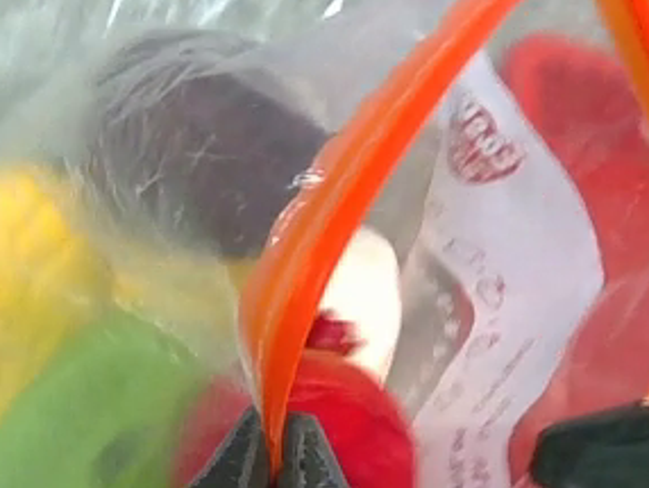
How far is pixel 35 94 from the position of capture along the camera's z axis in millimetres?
392

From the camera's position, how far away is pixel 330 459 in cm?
11.8

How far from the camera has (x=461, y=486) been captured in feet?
0.69

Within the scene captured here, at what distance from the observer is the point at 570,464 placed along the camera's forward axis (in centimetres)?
18.5

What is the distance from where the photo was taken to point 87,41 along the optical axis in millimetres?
408

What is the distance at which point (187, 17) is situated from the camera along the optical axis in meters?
0.43

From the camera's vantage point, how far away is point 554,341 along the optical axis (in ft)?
0.70

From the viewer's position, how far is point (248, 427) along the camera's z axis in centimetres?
13.1
